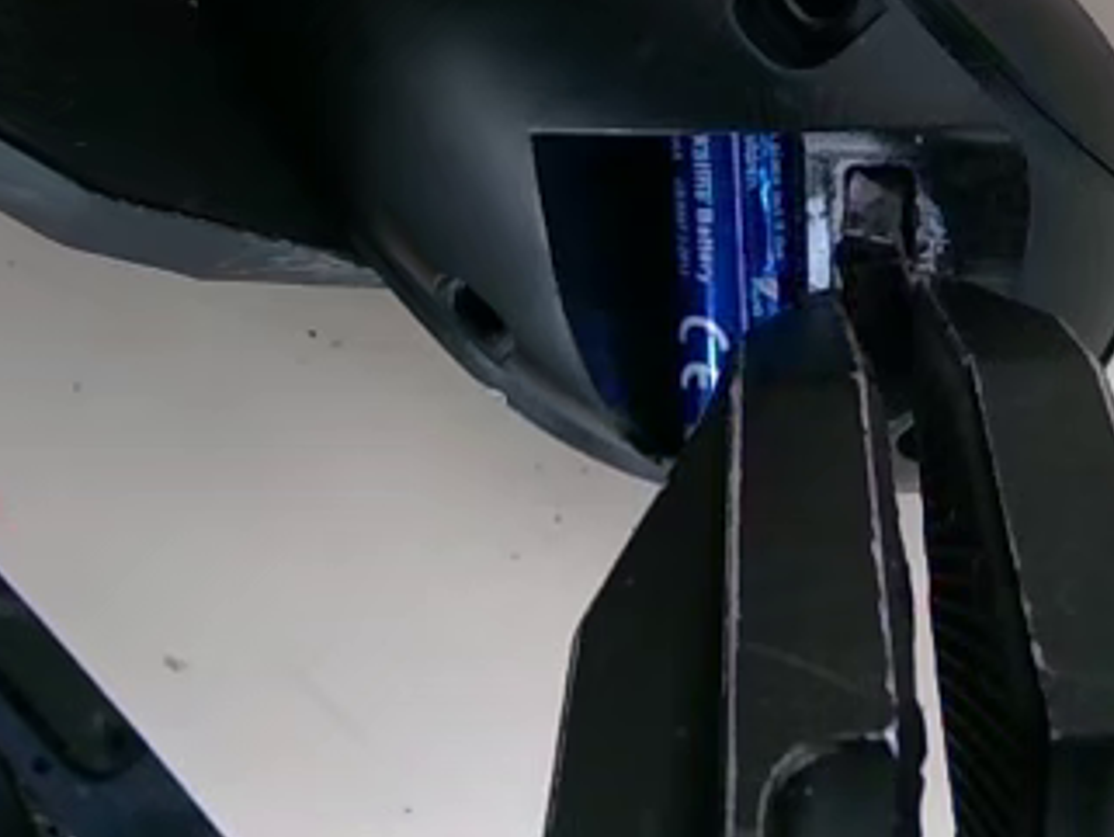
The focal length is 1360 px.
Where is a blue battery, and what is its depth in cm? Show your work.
Location: (740, 237)
Endpoints: (677, 281), (795, 279)
Size in pixels = √((795 − 677)² + (281 − 279)²) = 118 px
Actual size ≈ 1.0 cm
Distance from the camera = focal length × actual size / size in pixels = 1360 × 1.0 / 118 = 11.5 cm
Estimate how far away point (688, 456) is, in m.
0.082
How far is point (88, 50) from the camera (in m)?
0.114
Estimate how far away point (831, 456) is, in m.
0.076
